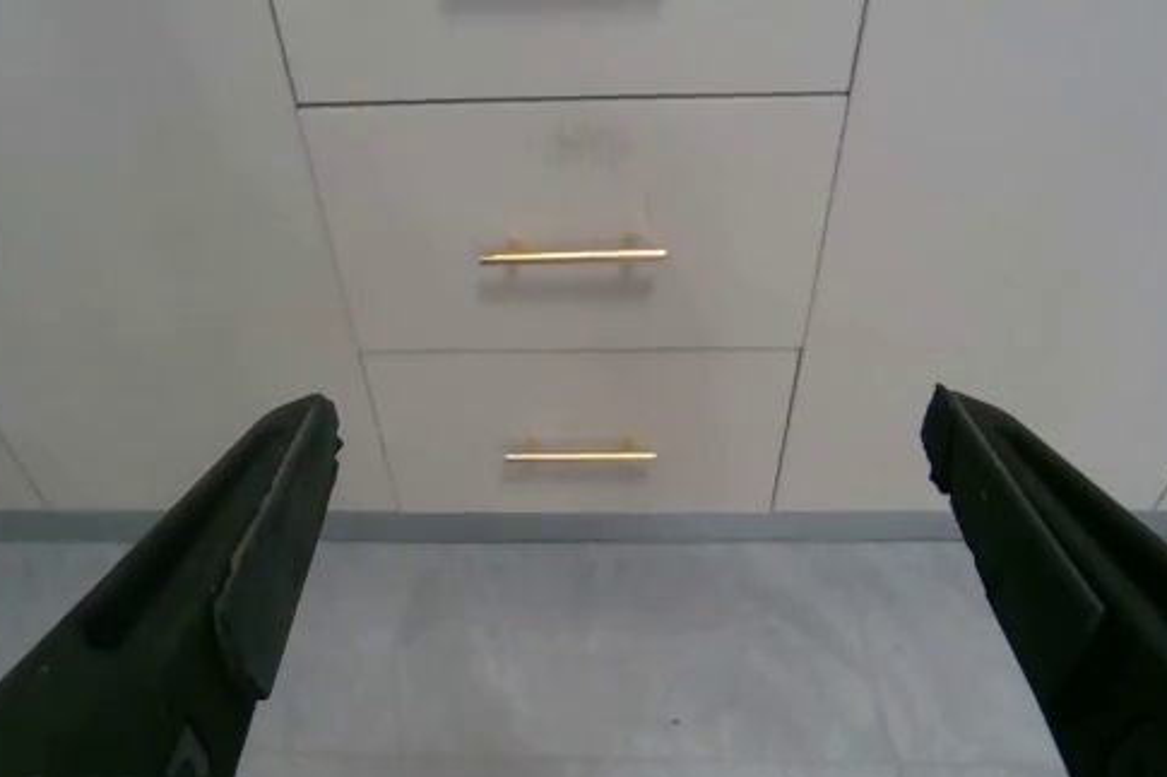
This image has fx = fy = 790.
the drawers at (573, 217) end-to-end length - 16.1in
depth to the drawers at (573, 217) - 25.7in
